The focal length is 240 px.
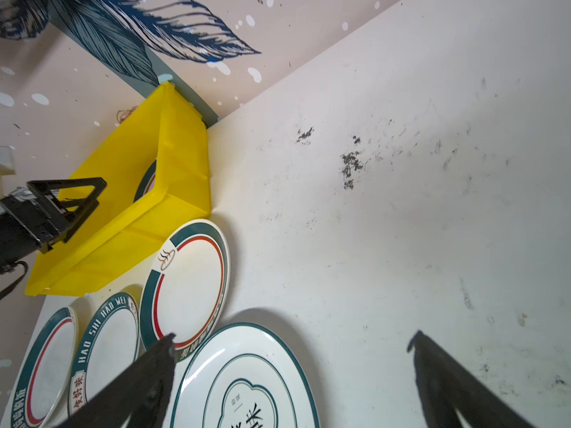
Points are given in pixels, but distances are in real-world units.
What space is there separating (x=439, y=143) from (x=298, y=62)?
0.934ft

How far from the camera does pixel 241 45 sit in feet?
1.282

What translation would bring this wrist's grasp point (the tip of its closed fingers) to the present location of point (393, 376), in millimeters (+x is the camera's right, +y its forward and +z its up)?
(83, 95, -73)

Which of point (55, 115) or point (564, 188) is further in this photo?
point (55, 115)

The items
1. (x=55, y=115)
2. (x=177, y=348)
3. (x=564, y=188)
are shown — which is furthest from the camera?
(x=55, y=115)

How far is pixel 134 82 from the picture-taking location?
1.428 feet

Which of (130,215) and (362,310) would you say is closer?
(362,310)

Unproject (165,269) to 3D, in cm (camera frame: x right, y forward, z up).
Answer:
(-19.0, 39.2, -8.3)

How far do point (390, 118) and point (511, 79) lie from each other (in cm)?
10.8

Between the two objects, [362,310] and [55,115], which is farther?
[55,115]

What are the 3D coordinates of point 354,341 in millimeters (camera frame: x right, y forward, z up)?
(63, 214, -107)

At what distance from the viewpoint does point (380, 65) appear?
30.6 cm

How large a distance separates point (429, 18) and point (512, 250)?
281mm

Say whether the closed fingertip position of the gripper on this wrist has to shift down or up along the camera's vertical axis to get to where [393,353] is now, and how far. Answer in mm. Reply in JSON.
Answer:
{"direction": "down", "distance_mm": 59}

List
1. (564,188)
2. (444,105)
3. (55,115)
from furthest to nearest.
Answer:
(55,115), (444,105), (564,188)

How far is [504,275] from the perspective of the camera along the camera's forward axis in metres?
0.172

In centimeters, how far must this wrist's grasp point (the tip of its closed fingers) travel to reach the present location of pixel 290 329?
17.0

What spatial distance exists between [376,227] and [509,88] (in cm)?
17.0

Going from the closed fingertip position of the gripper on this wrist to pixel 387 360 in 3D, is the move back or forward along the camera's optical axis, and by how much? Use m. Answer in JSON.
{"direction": "forward", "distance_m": 0.101}

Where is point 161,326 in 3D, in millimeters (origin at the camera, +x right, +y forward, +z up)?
(-176, 352, -150)

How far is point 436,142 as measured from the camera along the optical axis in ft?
0.765

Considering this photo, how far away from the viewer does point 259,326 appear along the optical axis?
0.255m

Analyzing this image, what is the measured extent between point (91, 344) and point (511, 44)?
27.47 inches

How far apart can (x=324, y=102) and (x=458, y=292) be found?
0.884 ft

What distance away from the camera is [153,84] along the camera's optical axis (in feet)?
1.443

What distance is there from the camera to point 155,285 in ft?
1.271

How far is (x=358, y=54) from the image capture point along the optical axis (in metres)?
0.333
